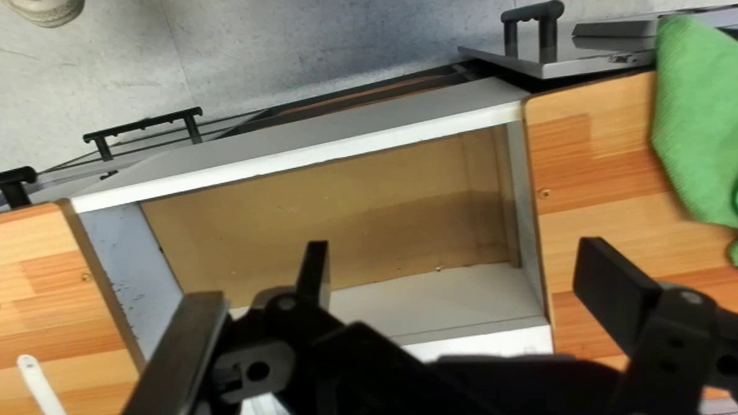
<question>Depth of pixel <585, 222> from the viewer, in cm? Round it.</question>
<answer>29 cm</answer>
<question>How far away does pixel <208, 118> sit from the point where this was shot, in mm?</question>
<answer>883 mm</answer>
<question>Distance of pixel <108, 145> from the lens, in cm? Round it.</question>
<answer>77 cm</answer>
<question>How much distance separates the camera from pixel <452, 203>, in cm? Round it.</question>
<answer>39 cm</answer>
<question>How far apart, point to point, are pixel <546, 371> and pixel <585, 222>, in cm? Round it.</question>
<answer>23 cm</answer>
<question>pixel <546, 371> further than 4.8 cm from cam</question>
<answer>Yes</answer>
